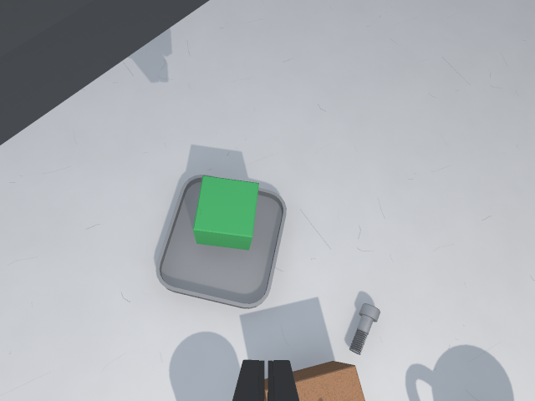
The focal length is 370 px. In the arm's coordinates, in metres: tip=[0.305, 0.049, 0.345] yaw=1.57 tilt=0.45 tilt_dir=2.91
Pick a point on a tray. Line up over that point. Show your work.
Tray: pixel (221, 264)
Spot straight below the gripper: (237, 353)
Error right in the picture ≈ -0.020 m
Error up in the picture ≈ 0.084 m
Picture right, in the arm's axes = (cos(yaw), sin(yaw)) = (cos(1.57), sin(1.57)) = (0.001, 1.000)
Picture up, in the arm's axes = (-sin(yaw), cos(yaw)) = (-1.000, 0.001)
Move = error right · picture right + error up · picture up = -0.020 · (0.001, 1.000) + 0.084 · (-1.000, 0.001) = (-0.084, -0.020) m
Goal = tip + move = (0.305, 0.049) + (-0.084, -0.020) = (0.221, 0.029) m
Distance to move = √((-0.084)² + (-0.020)²) = 0.086 m
Lined up already (within 0.02 m)? 0.086 ≥ 0.02, so no
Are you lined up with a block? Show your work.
Block: pixel (226, 212)
Spot straight below the gripper: (237, 353)
Error right in the picture ≈ -0.017 m
Error up in the picture ≈ 0.122 m
Picture right, in the arm's axes = (cos(yaw), sin(yaw)) = (cos(1.57), sin(1.57)) = (0.001, 1.000)
Picture up, in the arm's axes = (-sin(yaw), cos(yaw)) = (-1.000, 0.001)
Move = error right · picture right + error up · picture up = -0.017 · (0.001, 1.000) + 0.122 · (-1.000, 0.001) = (-0.122, -0.017) m
Goal = tip + move = (0.305, 0.049) + (-0.122, -0.017) = (0.183, 0.032) m
Distance to move = √((-0.122)² + (-0.017)²) = 0.123 m
Lined up (within 0.02 m)? 0.123 ≥ 0.02, so no
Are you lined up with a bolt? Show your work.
Bolt: pixel (364, 327)
Spot straight below the gripper: (237, 353)
Error right in the picture ≈ 0.121 m
Error up in the picture ≈ 0.025 m
Picture right, in the arm's axes = (cos(yaw), sin(yaw)) = (cos(1.57), sin(1.57)) = (0.001, 1.000)
Picture up, in the arm's axes = (-sin(yaw), cos(yaw)) = (-1.000, 0.001)
Move = error right · picture right + error up · picture up = 0.121 · (0.001, 1.000) + 0.025 · (-1.000, 0.001) = (-0.025, 0.121) m
Goal = tip + move = (0.305, 0.049) + (-0.025, 0.121) = (0.280, 0.170) m
Distance to move = √((-0.025)² + 0.121²) = 0.124 m
Lined up (within 0.02 m)? 0.124 ≥ 0.02, so no
